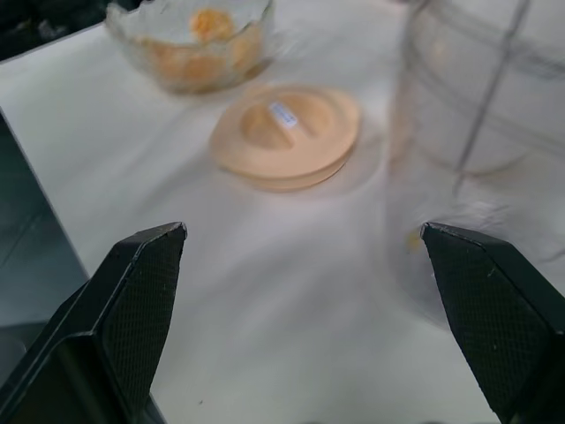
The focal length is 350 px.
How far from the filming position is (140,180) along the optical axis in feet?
1.038

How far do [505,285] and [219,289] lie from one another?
0.198m

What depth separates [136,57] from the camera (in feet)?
1.295

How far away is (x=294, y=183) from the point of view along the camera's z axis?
0.287 metres

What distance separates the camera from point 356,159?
0.298 metres

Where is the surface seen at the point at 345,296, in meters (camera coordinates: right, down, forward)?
(0.044, 0.055, 0.227)

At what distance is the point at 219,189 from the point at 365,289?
0.476ft

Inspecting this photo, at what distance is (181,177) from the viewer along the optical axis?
0.311m

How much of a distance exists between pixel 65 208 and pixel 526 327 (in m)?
0.342

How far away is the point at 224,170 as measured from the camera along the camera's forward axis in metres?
0.310

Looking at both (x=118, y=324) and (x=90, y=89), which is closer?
(x=118, y=324)

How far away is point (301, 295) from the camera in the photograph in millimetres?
231

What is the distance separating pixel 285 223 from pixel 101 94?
30.4 cm

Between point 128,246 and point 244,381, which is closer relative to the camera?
point 128,246

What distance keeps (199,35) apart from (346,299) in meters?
0.389

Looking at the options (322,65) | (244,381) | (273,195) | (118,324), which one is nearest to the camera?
(118,324)

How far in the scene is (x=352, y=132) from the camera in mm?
308

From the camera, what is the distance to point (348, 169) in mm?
292

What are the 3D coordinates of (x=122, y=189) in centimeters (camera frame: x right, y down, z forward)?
(-14.0, -2.0, 31.4)

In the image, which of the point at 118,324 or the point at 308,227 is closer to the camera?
the point at 118,324

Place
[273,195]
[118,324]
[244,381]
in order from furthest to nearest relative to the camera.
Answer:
[273,195] → [244,381] → [118,324]

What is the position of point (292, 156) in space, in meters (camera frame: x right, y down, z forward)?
(0.012, -0.045, 0.290)

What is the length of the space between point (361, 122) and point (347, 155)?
48 millimetres
